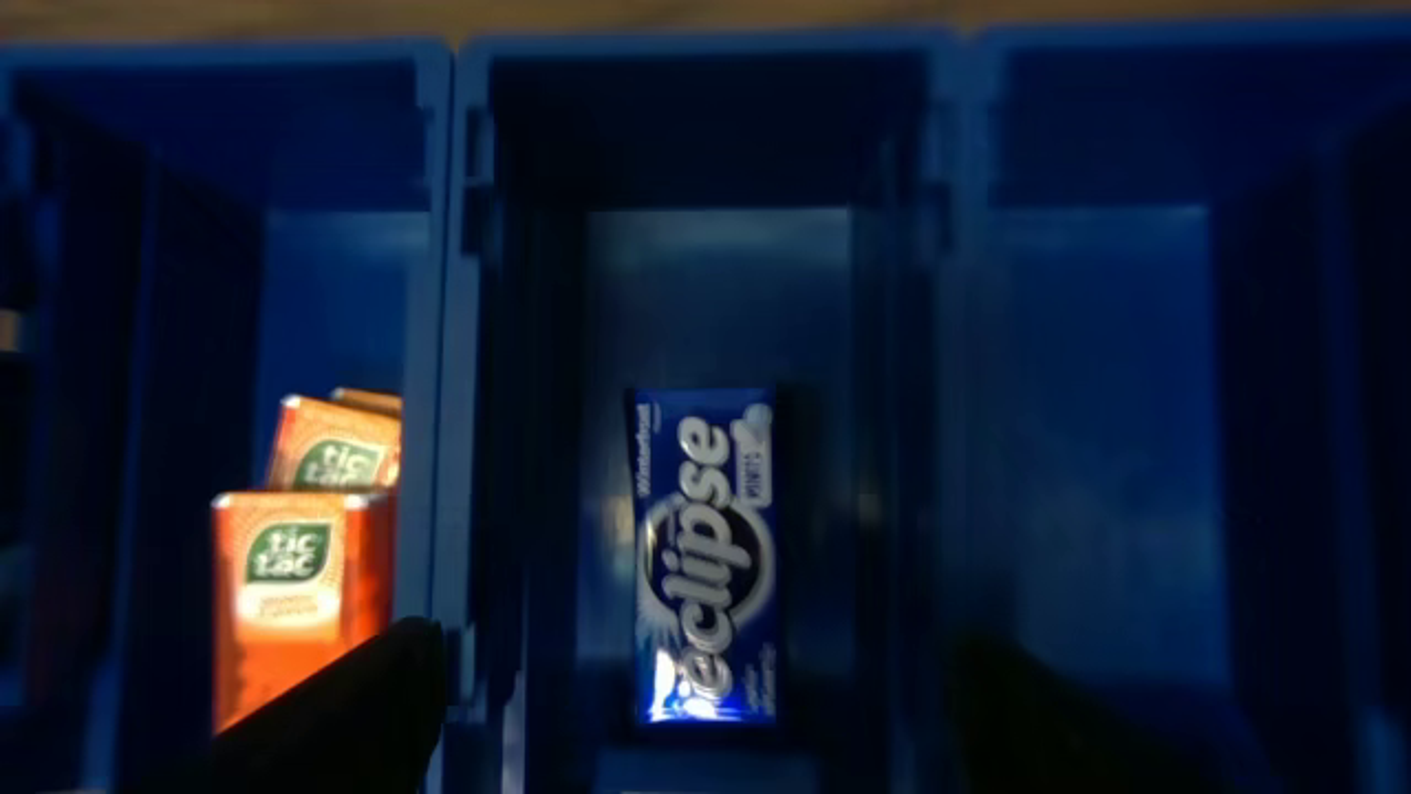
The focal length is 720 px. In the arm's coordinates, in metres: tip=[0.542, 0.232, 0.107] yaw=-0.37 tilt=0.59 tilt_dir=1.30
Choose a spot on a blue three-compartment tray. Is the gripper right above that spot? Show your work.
Blue three-compartment tray: pixel (1037, 239)
Going straight down, the gripper lands at: (721, 568)
Gap right in the image ≈ 0.088 m
Gap up in the image ≈ 0.091 m
Image right, in the arm's axes = (cos(yaw), sin(yaw)) = (cos(-0.37), sin(-0.37)) = (0.932, -0.362)
Image up, in the arm's axes = (-sin(yaw), cos(yaw)) = (0.362, 0.932)
Move = gap right × image right + gap up × image up = 0.088 × (0.932, -0.362) + 0.091 × (0.362, 0.932) = (0.115, 0.053) m
New position = tip + move = (0.542, 0.232) + (0.115, 0.053) = (0.657, 0.285) m
Length of the move = √(0.115² + 0.053²) = 0.127 m
Lined up (within 0.02 m)? 0.127 ≥ 0.02, so no
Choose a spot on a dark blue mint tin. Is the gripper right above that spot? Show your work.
Dark blue mint tin: pixel (702, 428)
Going straight down, the gripper lands at: (721, 568)
Gap right in the image ≈ -0.005 m
Gap up in the image ≈ 0.030 m
Image right, in the arm's axes = (cos(yaw), sin(yaw)) = (cos(-0.37), sin(-0.37)) = (0.932, -0.362)
Image up, in the arm's axes = (-sin(yaw), cos(yaw)) = (0.362, 0.932)
Move = gap right × image right + gap up × image up = -0.005 × (0.932, -0.362) + 0.030 × (0.362, 0.932) = (0.006, 0.030) m
New position = tip + move = (0.542, 0.232) + (0.006, 0.030) = (0.548, 0.262) m
Length of the move = √(0.006² + 0.030²) = 0.031 m
Lined up (within 0.02 m)? 0.031 ≥ 0.02, so no
